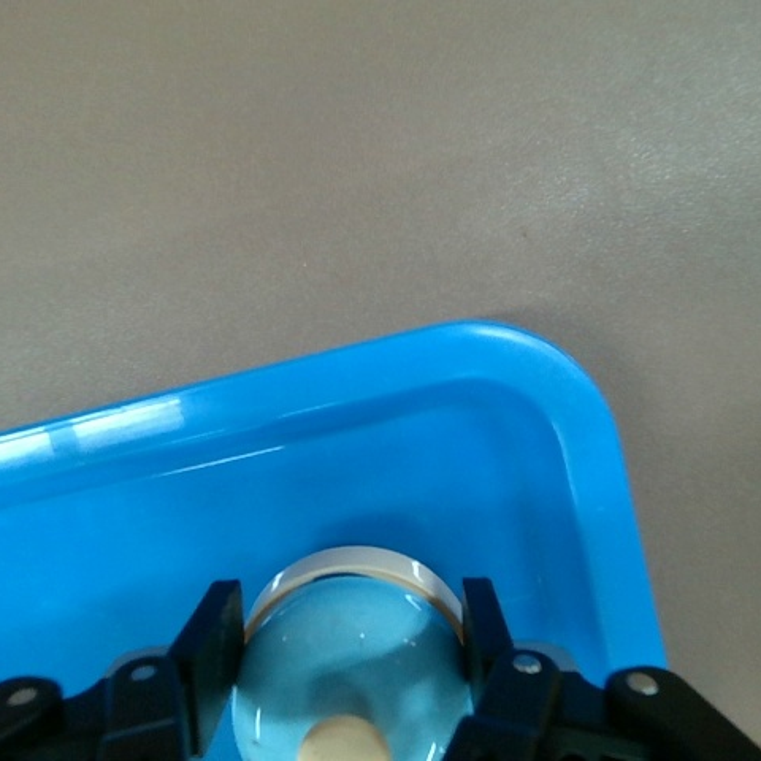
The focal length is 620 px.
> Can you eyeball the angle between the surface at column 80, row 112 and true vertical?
90°
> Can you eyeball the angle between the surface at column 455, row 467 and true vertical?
89°
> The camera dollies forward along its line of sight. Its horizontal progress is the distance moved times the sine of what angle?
8°
